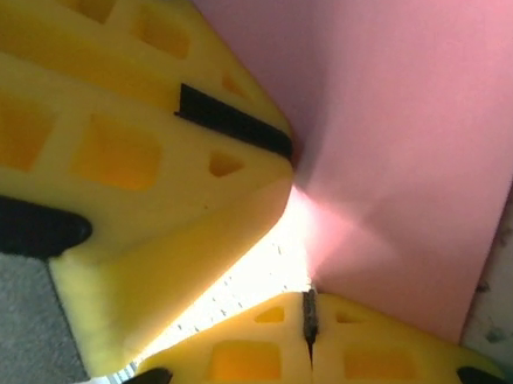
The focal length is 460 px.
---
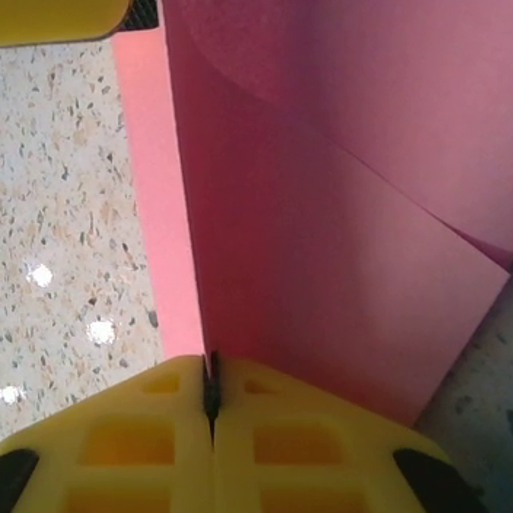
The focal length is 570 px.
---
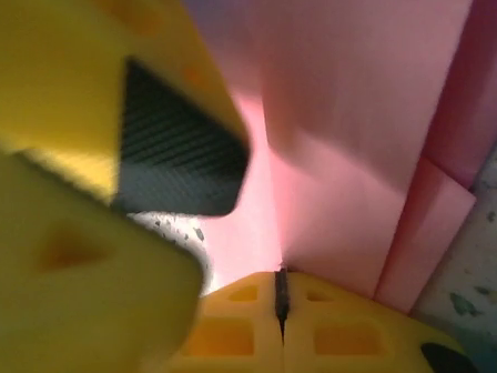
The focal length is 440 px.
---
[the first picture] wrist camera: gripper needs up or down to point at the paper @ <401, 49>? up
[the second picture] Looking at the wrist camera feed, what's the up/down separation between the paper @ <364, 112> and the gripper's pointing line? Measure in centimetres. 4 up
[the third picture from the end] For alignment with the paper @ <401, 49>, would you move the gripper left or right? right
